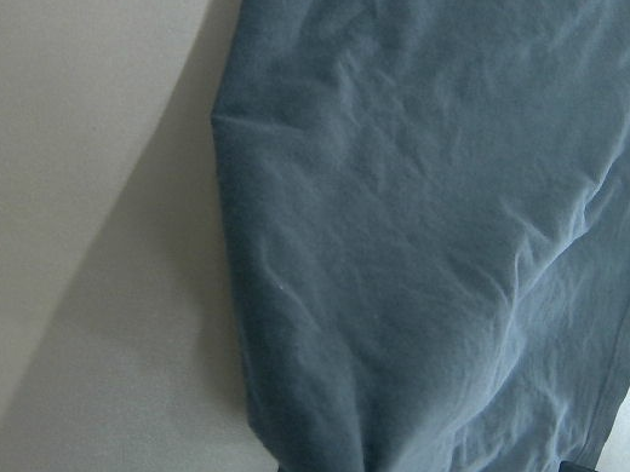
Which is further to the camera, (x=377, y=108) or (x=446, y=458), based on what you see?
(x=446, y=458)

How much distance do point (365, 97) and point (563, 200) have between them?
0.150m

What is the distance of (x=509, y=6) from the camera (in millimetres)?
285

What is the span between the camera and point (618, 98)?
0.346 m

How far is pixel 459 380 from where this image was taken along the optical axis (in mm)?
254

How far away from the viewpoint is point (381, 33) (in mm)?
242

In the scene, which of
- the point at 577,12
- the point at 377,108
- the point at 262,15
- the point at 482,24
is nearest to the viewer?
the point at 262,15

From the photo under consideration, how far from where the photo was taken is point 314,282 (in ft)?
0.748

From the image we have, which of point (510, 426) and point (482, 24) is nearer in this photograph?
point (482, 24)

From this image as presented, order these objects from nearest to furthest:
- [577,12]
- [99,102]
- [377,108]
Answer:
[99,102] → [377,108] → [577,12]

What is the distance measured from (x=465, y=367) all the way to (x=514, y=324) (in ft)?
0.224

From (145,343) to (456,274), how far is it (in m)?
0.145

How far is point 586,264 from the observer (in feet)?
1.137

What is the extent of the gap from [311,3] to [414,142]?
7.8 cm

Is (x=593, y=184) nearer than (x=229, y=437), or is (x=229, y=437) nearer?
(x=229, y=437)

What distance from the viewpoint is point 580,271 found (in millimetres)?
344

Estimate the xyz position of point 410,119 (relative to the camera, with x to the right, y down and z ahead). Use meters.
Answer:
(0.044, -0.054, 0.258)

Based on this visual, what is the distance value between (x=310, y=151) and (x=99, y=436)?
131mm

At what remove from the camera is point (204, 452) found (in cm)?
22.2

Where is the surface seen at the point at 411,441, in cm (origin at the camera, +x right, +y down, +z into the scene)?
(3.8, 8.1, 22.4)

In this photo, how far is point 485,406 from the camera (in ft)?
0.979

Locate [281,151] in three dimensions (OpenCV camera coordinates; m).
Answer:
(-0.013, -0.033, 0.221)

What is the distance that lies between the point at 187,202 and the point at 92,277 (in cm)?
4.1
